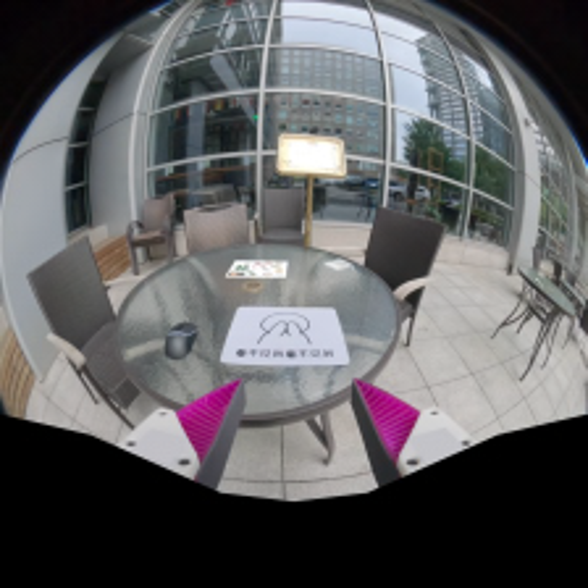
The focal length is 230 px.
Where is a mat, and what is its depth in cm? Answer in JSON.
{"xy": [284, 332], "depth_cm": 53.2}
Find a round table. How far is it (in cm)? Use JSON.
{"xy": [355, 295], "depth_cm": 69.5}
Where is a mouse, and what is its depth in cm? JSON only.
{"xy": [179, 342], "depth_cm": 44.4}
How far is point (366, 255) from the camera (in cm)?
153.2
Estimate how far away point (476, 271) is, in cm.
302.3
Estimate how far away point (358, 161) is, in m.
2.75
